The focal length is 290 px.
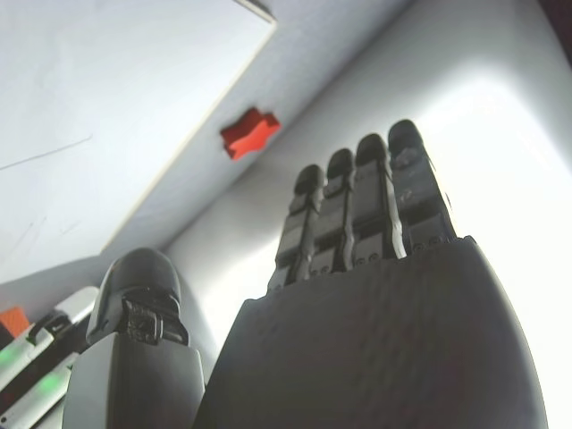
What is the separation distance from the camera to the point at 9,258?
0.220 m

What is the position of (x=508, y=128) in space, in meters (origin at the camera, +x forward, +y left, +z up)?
(0.280, -0.195, 0.096)

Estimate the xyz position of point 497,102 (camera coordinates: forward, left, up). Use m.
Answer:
(0.277, -0.182, 0.120)

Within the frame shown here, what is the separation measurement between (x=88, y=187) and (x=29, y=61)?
4.54 inches

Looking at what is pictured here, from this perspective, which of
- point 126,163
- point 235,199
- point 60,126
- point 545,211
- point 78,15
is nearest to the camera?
point 78,15

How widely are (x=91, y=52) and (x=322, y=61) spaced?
0.647ft

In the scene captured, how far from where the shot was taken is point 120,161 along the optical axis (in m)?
0.204

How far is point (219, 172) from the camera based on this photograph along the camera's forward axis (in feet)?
1.132

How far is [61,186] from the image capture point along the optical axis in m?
0.187

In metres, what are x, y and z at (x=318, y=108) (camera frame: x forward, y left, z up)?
(0.337, -0.014, 0.137)

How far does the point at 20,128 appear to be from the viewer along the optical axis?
0.131m

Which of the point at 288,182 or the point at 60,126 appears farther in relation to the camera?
the point at 288,182

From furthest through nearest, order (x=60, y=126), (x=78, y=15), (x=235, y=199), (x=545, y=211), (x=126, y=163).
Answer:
(x=235, y=199), (x=545, y=211), (x=126, y=163), (x=60, y=126), (x=78, y=15)

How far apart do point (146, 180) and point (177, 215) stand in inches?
5.72

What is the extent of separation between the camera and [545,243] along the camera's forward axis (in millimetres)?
296

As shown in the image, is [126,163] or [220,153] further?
[220,153]

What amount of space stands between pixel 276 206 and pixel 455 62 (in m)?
0.256

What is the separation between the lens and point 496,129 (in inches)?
11.18

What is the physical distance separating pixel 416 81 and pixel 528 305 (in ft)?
0.870

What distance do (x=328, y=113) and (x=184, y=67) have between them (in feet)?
0.647

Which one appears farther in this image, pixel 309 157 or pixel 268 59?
pixel 309 157

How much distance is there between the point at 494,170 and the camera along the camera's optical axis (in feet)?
0.966

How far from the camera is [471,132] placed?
0.957ft
